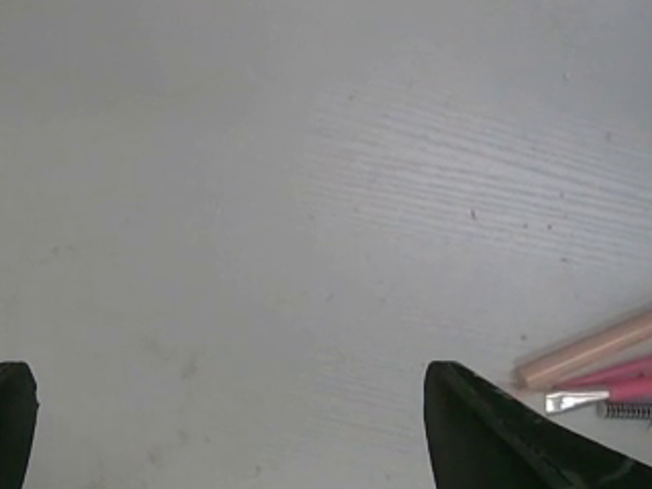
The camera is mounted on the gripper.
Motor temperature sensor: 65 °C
<question>The worktop at (208, 96) and the spot at (237, 133): distance?</question>
<answer>It comes to 0.025 m.</answer>
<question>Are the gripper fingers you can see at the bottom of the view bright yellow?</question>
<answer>No, they're black</answer>
<question>Checking: how far is the worktop at (208, 96) from my camera right now?</question>
<answer>The worktop at (208, 96) sits about 0.431 m away.</answer>
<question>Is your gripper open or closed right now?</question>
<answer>It's open</answer>
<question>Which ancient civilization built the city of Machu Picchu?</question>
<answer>The Inca built Machu Picchu in the 15th century.</answer>
<question>Depth estimate for the spot at (58, 174), please.</question>
<answer>0.417 m, roughly.</answer>
<question>What depth would a depth sensor at the camera report for the spot at (435, 86)?</question>
<answer>Maybe 0.450 m.</answer>
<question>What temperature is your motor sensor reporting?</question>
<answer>65 °C</answer>
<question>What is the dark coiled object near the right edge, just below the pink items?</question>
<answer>A metal spring</answer>
